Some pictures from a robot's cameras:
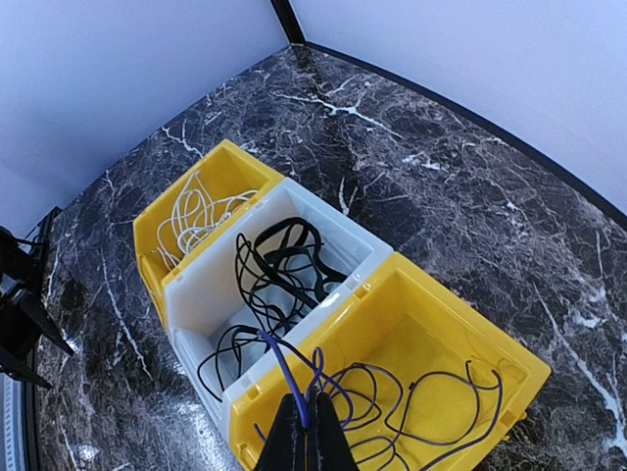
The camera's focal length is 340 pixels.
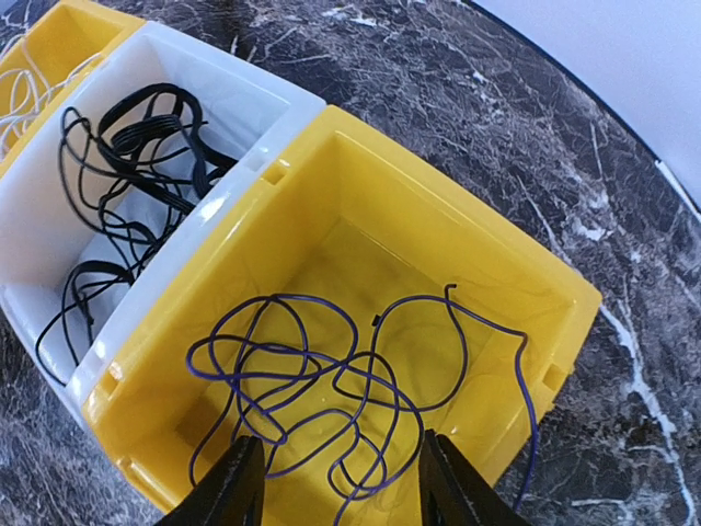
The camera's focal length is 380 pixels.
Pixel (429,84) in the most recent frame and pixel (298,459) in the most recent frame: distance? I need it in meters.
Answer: 0.236 m
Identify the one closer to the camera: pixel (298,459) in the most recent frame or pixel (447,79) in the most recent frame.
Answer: pixel (298,459) in the most recent frame
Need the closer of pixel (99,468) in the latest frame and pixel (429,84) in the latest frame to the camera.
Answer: pixel (99,468) in the latest frame
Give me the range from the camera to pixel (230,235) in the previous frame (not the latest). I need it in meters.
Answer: 0.267 m
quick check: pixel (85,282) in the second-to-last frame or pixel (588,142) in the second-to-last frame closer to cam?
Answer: pixel (588,142) in the second-to-last frame
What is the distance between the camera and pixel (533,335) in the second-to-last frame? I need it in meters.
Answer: 0.207 m
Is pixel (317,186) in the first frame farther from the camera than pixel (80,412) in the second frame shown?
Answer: yep
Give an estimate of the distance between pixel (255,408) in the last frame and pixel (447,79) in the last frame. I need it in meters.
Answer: 0.231 m
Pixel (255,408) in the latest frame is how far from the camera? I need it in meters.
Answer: 0.164 m
